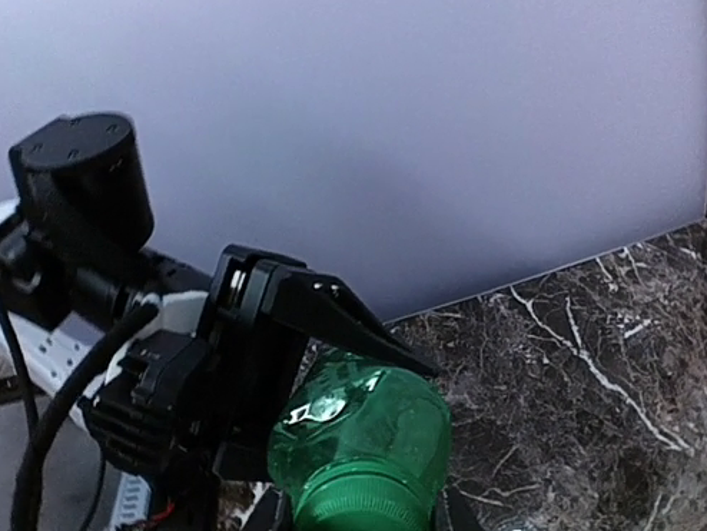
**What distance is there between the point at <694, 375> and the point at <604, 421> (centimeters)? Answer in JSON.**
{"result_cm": 10.6}

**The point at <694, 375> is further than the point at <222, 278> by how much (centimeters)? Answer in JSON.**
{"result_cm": 17.6}

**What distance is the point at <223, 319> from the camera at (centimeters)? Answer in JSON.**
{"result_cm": 20.0}

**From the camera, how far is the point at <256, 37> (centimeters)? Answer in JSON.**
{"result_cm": 43.4}

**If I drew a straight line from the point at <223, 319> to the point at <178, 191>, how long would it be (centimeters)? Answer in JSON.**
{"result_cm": 35.6}

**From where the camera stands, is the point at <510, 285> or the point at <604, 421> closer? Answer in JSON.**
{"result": "point at <604, 421>"}

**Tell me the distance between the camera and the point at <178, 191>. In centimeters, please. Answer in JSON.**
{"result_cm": 51.1}

